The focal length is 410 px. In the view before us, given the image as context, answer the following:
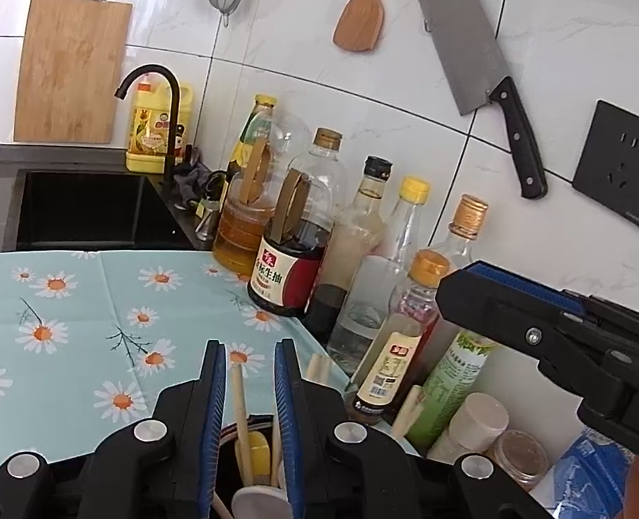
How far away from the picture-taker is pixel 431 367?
16.96 inches

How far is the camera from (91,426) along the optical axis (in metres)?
0.311

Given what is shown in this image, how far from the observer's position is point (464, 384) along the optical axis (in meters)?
0.387

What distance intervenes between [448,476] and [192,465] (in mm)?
53

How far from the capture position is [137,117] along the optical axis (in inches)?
35.23

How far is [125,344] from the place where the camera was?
423 millimetres

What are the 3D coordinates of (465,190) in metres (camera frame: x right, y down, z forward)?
(0.166, -0.076, 0.442)

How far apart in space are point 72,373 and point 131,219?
695mm

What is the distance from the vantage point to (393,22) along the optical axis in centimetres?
49.7

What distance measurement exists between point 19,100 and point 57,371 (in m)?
0.742

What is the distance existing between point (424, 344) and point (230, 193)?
1.226 ft

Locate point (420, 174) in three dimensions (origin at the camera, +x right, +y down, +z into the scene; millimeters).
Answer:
(126, -102, 492)

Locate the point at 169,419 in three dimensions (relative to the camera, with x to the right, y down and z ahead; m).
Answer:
(-0.033, 0.037, 0.085)

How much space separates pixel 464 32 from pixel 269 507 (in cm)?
47.6

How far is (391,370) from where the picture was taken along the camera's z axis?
0.399 metres

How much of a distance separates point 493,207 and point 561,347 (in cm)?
33.3

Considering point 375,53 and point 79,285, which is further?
point 375,53

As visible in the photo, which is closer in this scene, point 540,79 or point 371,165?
point 540,79

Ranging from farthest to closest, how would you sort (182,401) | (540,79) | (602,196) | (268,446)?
1. (540,79)
2. (602,196)
3. (268,446)
4. (182,401)

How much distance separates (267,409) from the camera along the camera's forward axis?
412 mm

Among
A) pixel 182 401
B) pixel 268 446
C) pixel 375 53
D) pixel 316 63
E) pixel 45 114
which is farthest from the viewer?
pixel 45 114

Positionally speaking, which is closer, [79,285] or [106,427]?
[106,427]

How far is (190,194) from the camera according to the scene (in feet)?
2.762
